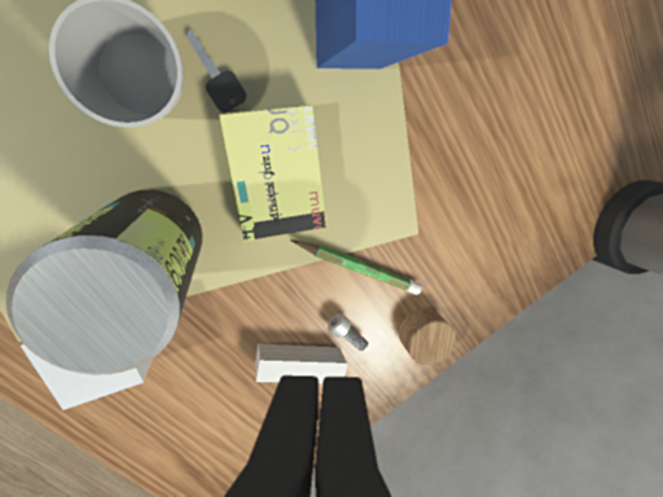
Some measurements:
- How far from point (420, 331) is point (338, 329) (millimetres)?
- 71 mm
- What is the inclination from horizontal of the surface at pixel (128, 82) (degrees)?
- 0°
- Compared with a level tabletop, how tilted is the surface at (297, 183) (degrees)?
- 0°
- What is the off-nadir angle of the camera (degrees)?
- 23°
